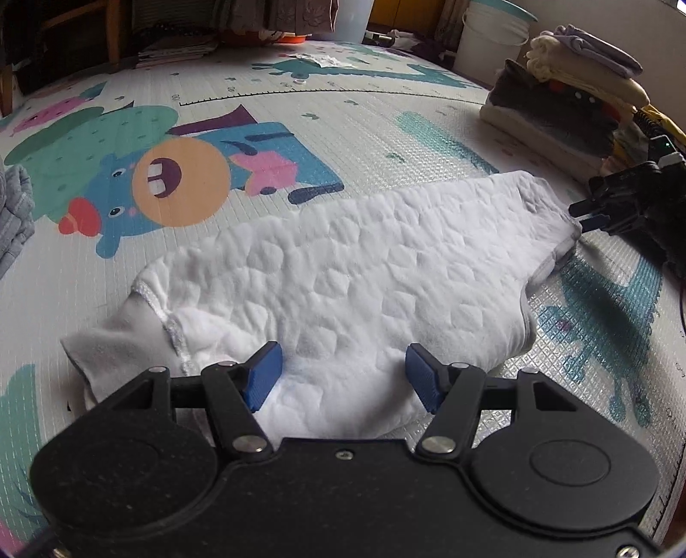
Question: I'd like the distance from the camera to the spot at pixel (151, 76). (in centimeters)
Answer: 49.9 centimeters

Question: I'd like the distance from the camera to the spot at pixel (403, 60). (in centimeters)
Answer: 95.9 centimeters

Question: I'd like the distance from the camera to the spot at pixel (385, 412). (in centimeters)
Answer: 13.2 centimeters

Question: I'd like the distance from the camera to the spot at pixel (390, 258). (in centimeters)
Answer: 18.0 centimeters

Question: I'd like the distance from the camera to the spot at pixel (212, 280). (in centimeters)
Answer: 15.5 centimeters

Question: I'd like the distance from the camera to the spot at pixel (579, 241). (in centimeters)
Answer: 33.2 centimeters

